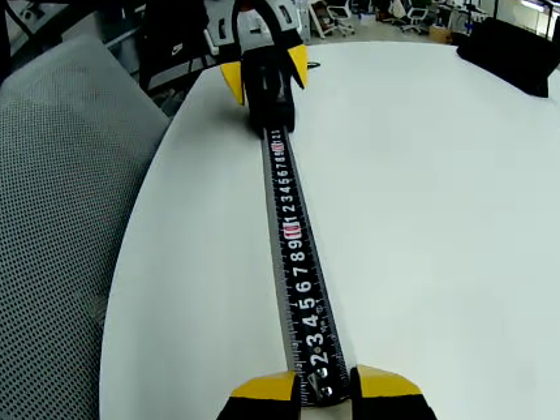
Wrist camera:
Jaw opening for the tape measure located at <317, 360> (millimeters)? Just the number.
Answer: 26
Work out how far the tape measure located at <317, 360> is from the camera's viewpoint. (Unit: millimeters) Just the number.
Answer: 118
